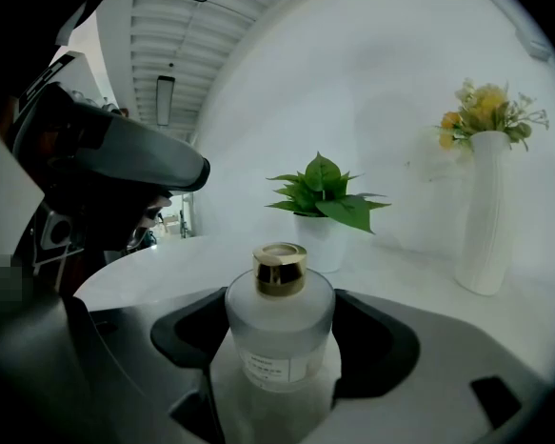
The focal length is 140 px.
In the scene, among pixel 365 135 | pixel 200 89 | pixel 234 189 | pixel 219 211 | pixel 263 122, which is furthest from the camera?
pixel 200 89

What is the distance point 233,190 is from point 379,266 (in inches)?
40.24

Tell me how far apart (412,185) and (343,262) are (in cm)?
25.8

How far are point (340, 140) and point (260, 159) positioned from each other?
1.522ft

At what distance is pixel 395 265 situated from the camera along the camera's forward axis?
25.2 cm

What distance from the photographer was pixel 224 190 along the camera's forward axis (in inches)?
47.80

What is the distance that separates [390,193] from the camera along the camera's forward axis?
0.31m

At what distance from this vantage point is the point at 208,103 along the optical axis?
5.481ft

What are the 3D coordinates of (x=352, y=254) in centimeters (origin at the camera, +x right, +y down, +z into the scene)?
(18.9, 8.4, 33.3)

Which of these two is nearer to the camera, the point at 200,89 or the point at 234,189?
the point at 234,189

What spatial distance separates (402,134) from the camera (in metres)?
0.26

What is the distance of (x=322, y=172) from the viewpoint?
7.80 inches

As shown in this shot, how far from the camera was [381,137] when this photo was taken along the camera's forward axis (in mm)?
298

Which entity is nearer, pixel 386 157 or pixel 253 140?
pixel 386 157

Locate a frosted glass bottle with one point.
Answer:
(281, 337)

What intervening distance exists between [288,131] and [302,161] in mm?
170

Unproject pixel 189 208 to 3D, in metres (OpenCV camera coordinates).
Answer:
(-1.961, -0.292, 2.916)

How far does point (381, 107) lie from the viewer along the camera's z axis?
10.76 inches
